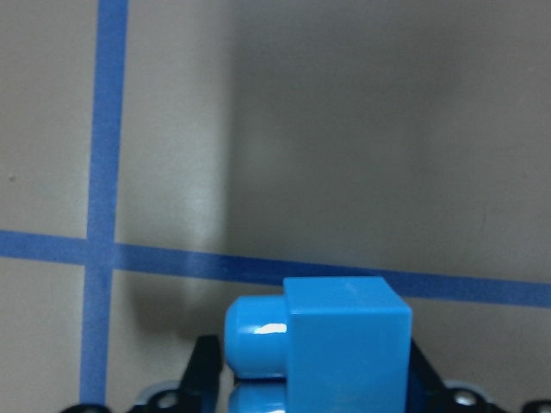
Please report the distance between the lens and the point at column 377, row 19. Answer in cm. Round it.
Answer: 14cm
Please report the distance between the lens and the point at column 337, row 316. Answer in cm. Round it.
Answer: 12cm
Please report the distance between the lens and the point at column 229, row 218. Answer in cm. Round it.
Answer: 15cm
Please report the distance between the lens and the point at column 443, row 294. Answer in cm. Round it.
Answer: 16cm
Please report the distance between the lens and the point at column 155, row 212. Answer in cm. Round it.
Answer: 15cm
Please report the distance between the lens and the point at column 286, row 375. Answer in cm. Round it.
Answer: 13cm
